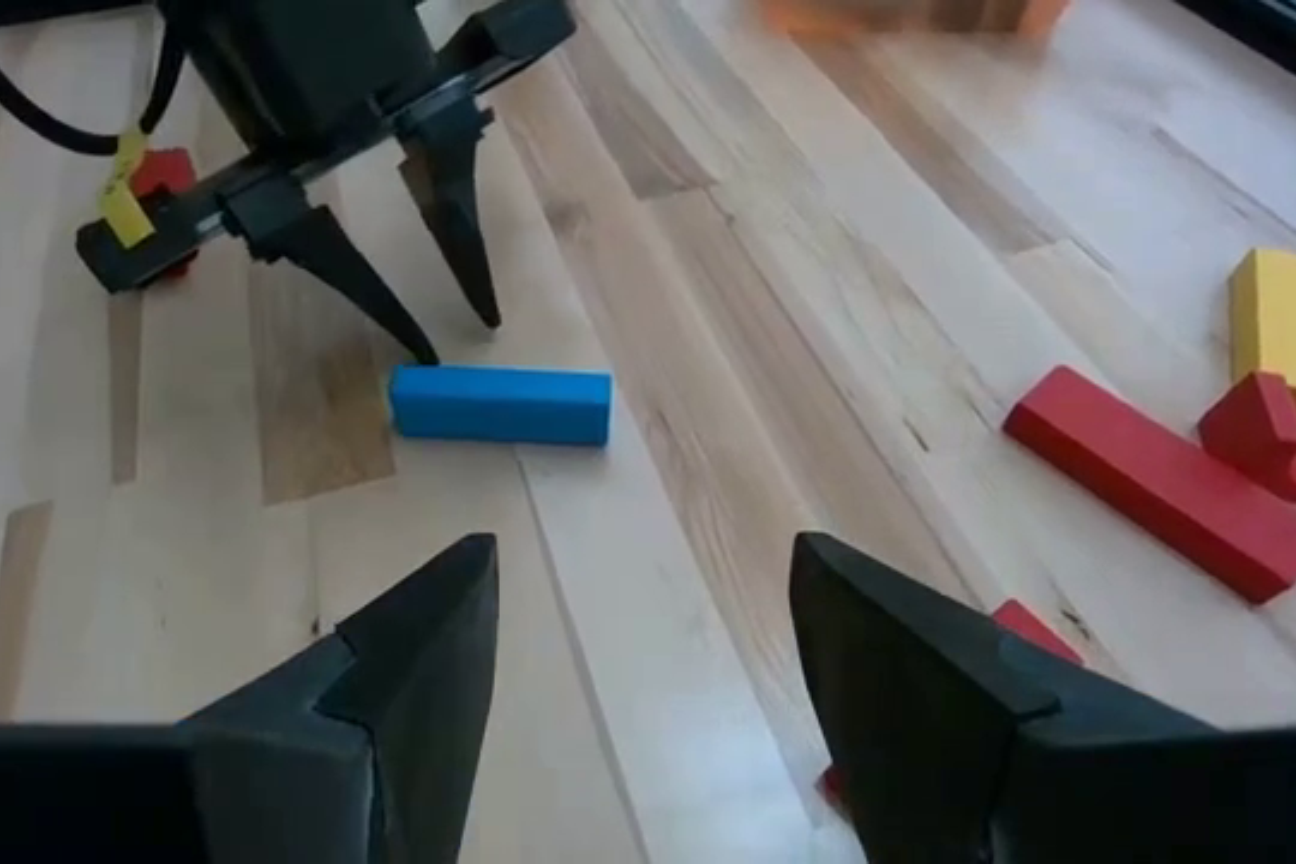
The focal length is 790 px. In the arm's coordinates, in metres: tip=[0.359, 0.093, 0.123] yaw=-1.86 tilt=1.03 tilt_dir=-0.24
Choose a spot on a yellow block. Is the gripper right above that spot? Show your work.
Yellow block: at (1280, 277)
Where the gripper would land: (643, 799)
Gap right in the image ~ 0.253 m
Gap up in the image ~ 0.180 m
Image right, in the arm's axes = (cos(yaw), sin(yaw)) = (cos(-1.86), sin(-1.86)) = (-0.285, -0.958)
Image up, in the arm's axes = (-sin(yaw), cos(yaw)) = (0.958, -0.285)
Move = gap right * image right + gap up * image up = 0.253 * (-0.285, -0.958) + 0.180 * (0.958, -0.285) = (0.100, -0.294) m
Target = tip + move = (0.359, 0.093) + (0.100, -0.294) = (0.459, -0.201) m
Distance to move = sqrt(0.100**2 + (-0.294)**2) = 0.311 m
Lined up (within 0.02 m)? 0.311 >= 0.02, so no
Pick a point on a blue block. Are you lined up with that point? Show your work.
Blue block: at (474, 404)
Where the gripper would land: (643, 799)
Gap right in the image ~ -0.052 m
Gap up in the image ~ 0.121 m
Image right, in the arm's axes = (cos(yaw), sin(yaw)) = (cos(-1.86), sin(-1.86)) = (-0.285, -0.958)
Image up, in the arm's axes = (-sin(yaw), cos(yaw)) = (0.958, -0.285)
Move = gap right * image right + gap up * image up = -0.052 * (-0.285, -0.958) + 0.121 * (0.958, -0.285) = (0.131, 0.015) m
Target = tip + move = (0.359, 0.093) + (0.131, 0.015) = (0.490, 0.108) m
Distance to move = sqrt(0.131**2 + 0.015**2) = 0.132 m
Lined up (within 0.02 m)? 0.132 >= 0.02, so no
